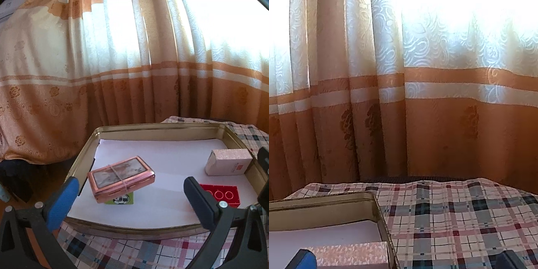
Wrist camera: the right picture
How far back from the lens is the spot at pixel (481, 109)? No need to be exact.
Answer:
That's 43 cm.
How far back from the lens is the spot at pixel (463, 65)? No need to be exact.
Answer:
That's 49 cm.
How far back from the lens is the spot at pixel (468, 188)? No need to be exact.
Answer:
That's 35 cm.
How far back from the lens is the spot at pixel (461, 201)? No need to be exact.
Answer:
That's 32 cm.
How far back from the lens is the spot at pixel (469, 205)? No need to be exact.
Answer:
That's 31 cm.
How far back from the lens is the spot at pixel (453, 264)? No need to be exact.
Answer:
That's 21 cm.
